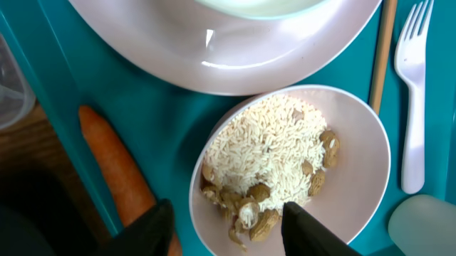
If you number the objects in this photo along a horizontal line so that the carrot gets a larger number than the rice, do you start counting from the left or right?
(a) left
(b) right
b

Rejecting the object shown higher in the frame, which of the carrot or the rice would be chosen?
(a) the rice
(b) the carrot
b

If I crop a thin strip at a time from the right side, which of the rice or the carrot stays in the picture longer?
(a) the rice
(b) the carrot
b

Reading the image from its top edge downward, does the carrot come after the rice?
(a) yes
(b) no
a

